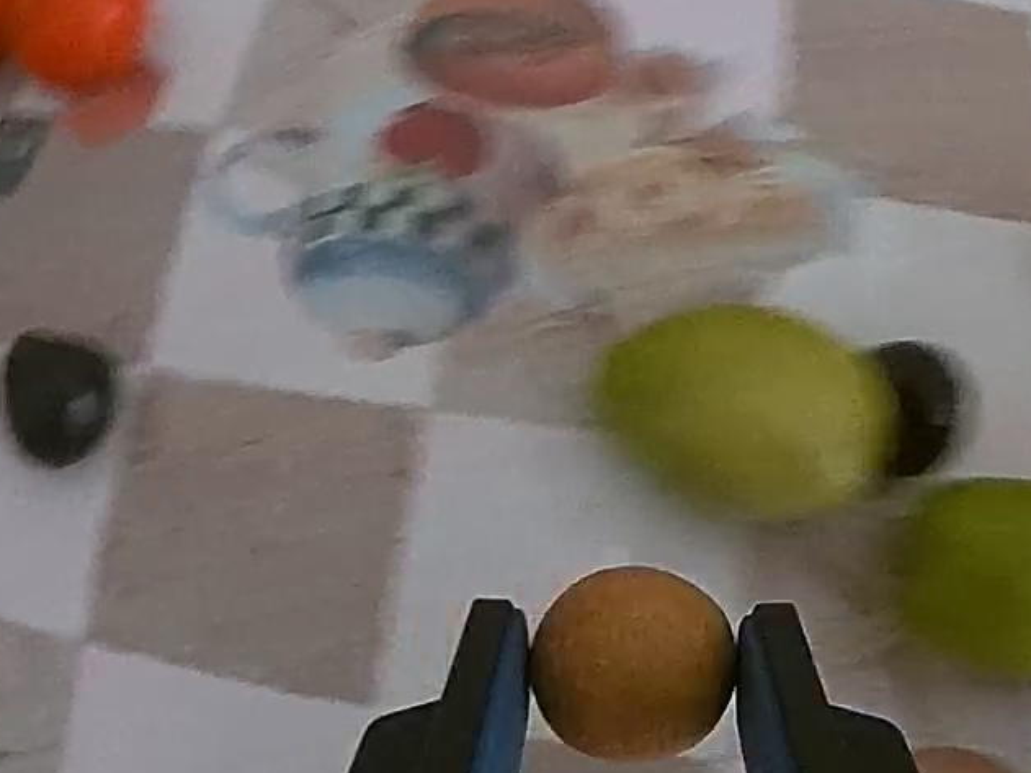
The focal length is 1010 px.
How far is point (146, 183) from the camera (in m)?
0.218
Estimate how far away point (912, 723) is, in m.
0.182
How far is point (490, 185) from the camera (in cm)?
21.8
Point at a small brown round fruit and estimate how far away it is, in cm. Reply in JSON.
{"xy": [634, 656], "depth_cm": 11.2}
